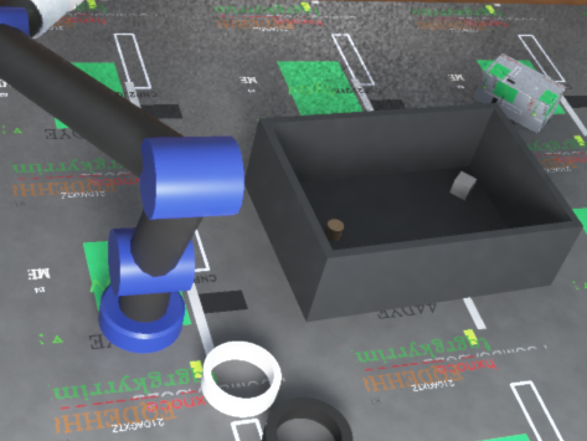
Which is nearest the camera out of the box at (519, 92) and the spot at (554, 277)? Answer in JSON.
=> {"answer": "spot at (554, 277)"}
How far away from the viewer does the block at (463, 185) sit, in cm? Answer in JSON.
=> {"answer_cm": 158}
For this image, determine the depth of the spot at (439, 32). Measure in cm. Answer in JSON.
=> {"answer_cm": 192}
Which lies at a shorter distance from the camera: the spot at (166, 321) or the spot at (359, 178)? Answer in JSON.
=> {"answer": "spot at (166, 321)"}
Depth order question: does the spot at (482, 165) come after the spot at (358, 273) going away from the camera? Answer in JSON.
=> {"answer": true}
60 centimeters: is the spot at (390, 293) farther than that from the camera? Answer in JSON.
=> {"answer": true}
